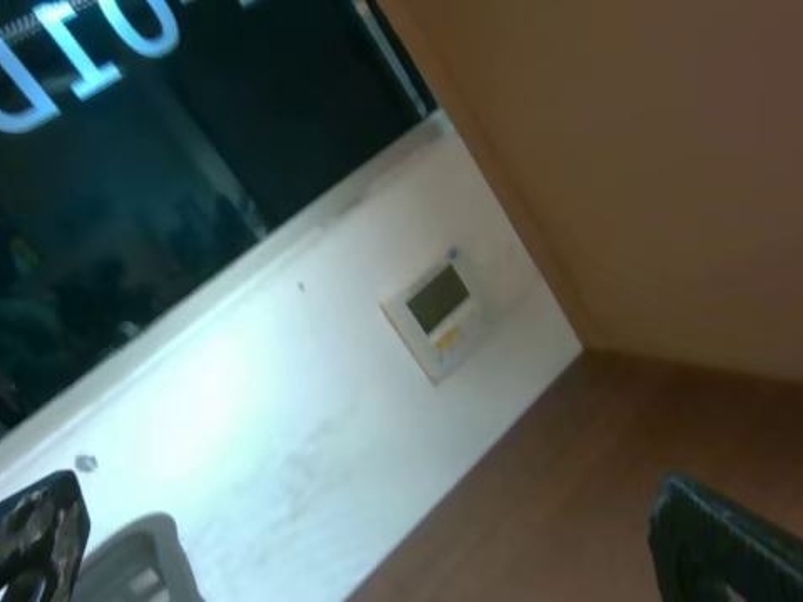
> What's the actual width across the small control panel located at (439, 318)?
0.119 metres
> How far off is the small control panel located at (439, 318) from whoever took this picture?
0.671 metres
